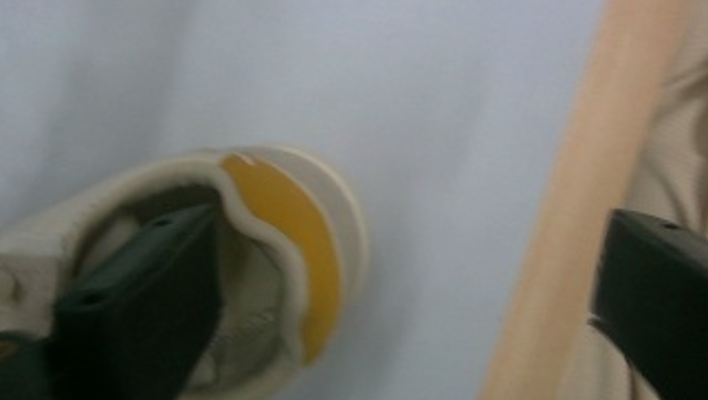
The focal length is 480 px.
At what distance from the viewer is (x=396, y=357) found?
168 millimetres

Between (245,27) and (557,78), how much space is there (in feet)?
0.36

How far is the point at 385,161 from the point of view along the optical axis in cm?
16.4

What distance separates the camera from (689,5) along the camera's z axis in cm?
19.1

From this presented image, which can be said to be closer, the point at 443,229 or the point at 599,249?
the point at 443,229

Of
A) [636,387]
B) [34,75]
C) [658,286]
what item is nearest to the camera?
[658,286]

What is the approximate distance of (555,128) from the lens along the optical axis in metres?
0.17

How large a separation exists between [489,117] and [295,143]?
67mm

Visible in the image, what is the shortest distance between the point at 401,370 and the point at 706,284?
0.377 feet

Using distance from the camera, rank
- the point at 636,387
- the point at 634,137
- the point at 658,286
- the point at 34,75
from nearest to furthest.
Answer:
1. the point at 658,286
2. the point at 34,75
3. the point at 634,137
4. the point at 636,387

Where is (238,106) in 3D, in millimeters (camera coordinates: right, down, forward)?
(-38, -31, 161)

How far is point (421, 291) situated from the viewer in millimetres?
167

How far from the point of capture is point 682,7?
0.628 feet

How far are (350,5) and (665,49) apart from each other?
0.13 meters

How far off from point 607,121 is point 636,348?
131 millimetres

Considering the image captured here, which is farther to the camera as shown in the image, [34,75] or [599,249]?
[599,249]

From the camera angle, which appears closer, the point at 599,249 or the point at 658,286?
the point at 658,286

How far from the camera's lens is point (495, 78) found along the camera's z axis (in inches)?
6.53

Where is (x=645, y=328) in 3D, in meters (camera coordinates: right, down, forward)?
(0.052, 0.023, 0.083)

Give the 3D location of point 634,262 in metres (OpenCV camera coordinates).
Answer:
(0.052, 0.012, 0.086)

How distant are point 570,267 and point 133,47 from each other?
18.3cm

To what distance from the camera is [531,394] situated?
19.3 cm

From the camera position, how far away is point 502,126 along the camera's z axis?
16.7 centimetres
